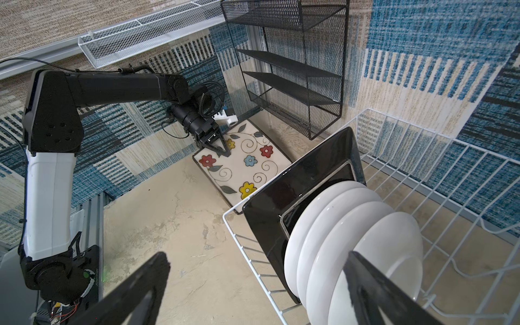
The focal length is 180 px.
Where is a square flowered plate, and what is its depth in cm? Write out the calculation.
Location: (239, 173)
Edges: (211, 181), (269, 139)
Span in pixels = √((269 − 211)² + (181 − 139)²) = 72 px
Real span ≈ 22.0 cm
Distance from the camera = focal length × real span ÷ span in pixels = 180 × 22.0 ÷ 72 = 55.0 cm
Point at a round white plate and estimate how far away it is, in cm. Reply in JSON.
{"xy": [334, 190], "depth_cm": 26.1}
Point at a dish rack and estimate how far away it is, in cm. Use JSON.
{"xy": [461, 179], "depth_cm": 37.5}
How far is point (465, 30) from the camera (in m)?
0.283
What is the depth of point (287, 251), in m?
0.252
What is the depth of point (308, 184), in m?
0.258
